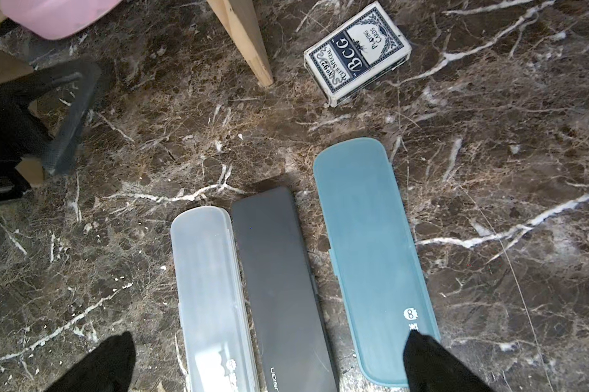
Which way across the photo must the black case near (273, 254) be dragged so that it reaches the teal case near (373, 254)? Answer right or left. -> Right
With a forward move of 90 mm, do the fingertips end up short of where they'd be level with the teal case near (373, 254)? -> Yes
